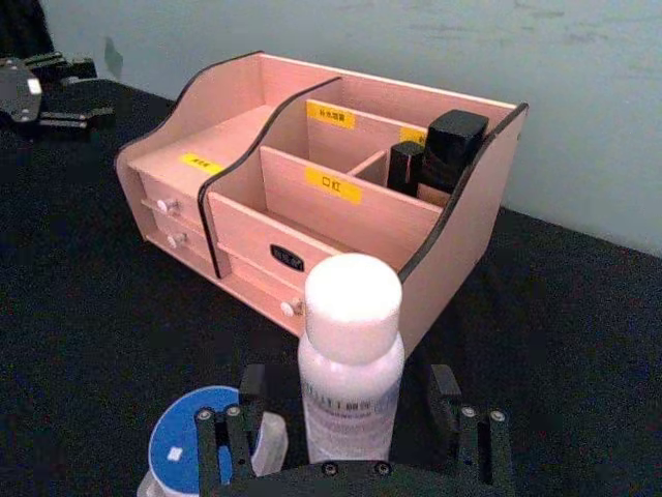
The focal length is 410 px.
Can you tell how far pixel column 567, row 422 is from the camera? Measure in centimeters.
25 cm
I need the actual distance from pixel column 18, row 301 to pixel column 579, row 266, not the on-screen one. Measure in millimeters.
486 mm
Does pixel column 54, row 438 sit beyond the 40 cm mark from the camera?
no
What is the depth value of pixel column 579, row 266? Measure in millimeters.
360 mm
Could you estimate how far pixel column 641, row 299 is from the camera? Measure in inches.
13 in
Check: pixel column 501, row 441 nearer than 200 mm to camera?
yes
